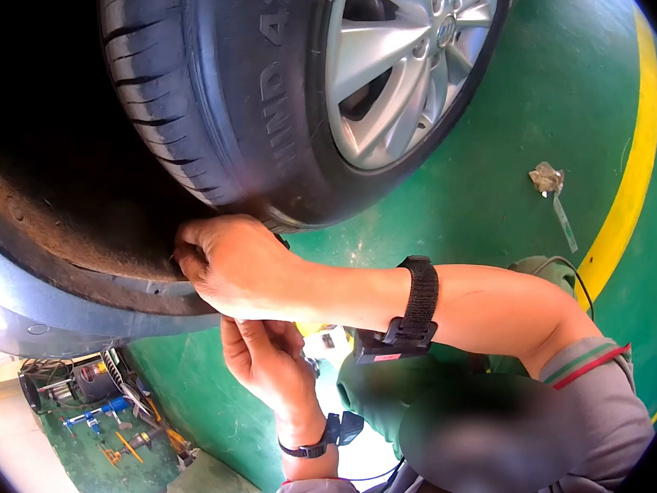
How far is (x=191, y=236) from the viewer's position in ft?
0.63

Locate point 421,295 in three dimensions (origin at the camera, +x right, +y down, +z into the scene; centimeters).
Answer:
(6.2, 3.3, 16.3)

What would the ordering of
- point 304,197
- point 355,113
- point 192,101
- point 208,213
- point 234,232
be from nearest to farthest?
point 192,101, point 234,232, point 208,213, point 304,197, point 355,113

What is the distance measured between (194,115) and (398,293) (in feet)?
0.53

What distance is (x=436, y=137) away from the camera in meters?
0.47

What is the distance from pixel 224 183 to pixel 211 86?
7.6 cm

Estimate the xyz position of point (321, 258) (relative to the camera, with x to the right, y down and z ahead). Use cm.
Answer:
(-1.9, 3.5, 72.9)

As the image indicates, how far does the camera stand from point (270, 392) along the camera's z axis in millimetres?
206

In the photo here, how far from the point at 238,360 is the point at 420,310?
0.17 metres

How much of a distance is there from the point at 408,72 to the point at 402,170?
0.697ft

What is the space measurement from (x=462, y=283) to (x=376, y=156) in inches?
9.71

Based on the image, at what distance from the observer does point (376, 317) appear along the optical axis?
17.1 cm

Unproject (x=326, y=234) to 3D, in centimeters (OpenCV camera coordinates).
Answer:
(-0.5, -3.1, 69.6)

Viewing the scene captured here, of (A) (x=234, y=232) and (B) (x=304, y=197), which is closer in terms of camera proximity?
(A) (x=234, y=232)

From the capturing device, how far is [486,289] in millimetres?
160

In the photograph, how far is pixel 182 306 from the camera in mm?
186

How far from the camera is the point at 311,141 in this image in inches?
7.07

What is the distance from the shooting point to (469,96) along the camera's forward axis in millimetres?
440

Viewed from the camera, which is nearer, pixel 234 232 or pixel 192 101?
pixel 192 101

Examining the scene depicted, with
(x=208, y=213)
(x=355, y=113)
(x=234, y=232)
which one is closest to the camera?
(x=234, y=232)

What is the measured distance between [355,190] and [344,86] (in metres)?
0.17

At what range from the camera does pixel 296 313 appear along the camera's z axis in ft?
0.55

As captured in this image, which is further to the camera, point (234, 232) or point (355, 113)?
point (355, 113)
